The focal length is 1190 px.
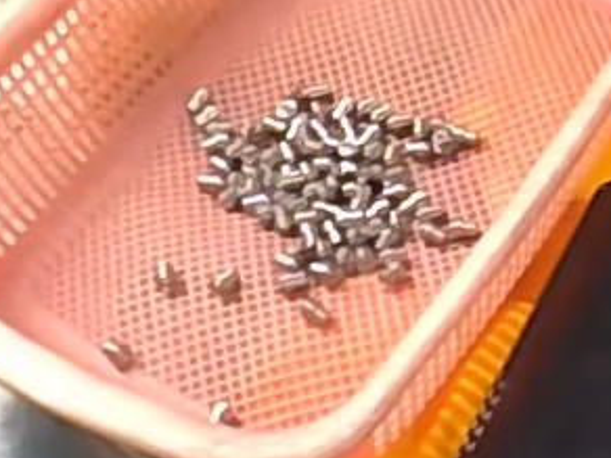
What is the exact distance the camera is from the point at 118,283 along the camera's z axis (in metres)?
0.454

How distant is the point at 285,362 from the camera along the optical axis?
0.418m

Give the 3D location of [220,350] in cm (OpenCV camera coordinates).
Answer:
(-2.9, 4.2, 42.8)

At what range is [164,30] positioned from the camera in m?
0.509

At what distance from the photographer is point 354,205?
45.4 cm

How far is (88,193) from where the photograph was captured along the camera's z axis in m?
0.490

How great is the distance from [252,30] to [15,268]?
0.455ft

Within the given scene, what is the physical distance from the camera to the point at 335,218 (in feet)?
1.478

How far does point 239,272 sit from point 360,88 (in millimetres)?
103

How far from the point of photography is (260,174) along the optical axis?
473 millimetres

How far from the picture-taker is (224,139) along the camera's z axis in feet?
1.609

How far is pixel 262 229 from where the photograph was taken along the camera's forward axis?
45.5 cm

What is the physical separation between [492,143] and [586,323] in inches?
3.90

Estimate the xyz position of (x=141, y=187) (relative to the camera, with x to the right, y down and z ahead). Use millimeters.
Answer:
(-63, -16, 486)

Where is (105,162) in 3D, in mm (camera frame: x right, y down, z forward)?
(-78, -27, 496)

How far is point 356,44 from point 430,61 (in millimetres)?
33

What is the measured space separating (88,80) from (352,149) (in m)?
0.106
